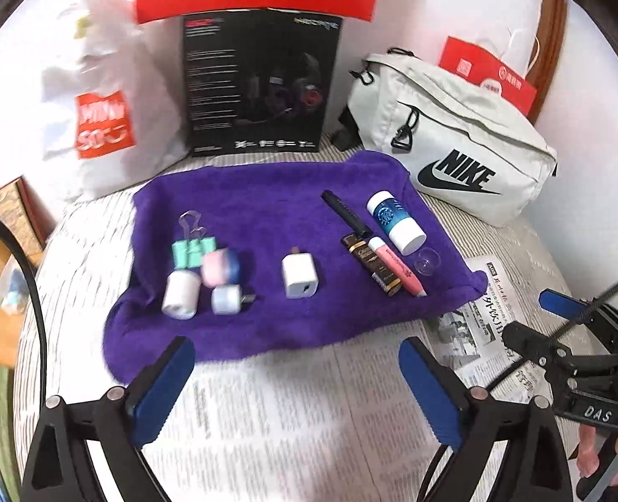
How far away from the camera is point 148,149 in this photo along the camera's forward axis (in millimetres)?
278

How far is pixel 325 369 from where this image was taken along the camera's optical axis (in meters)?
0.197

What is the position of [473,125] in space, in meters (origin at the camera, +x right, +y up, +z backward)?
(0.246, 0.190, -0.292)

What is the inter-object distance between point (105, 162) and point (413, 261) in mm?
402

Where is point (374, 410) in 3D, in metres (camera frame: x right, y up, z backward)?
(0.056, -0.130, -0.177)

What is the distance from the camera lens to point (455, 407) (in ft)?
0.197

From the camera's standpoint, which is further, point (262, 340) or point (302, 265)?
point (302, 265)

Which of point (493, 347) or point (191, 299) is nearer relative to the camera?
point (191, 299)

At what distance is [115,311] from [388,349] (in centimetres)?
23.9

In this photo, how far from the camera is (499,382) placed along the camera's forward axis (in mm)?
193

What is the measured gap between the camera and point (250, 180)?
0.303 metres

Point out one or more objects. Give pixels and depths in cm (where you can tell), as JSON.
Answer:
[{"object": "black tube", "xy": [347, 212], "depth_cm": 29.8}, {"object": "white plug", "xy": [180, 296], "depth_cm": 18.8}, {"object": "small adapter", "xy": [228, 299], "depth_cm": 19.7}, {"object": "brown tube", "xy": [374, 264], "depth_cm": 25.5}, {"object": "green binder clip", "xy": [192, 252], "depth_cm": 23.0}, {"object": "clear cap", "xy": [427, 261]}]

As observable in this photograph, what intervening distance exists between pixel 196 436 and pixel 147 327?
94 mm

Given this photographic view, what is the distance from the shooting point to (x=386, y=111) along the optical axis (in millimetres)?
316

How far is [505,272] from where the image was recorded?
0.938ft

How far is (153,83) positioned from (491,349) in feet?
1.644

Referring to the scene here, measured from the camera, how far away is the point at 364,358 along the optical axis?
8.14 inches

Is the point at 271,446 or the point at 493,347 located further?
the point at 493,347
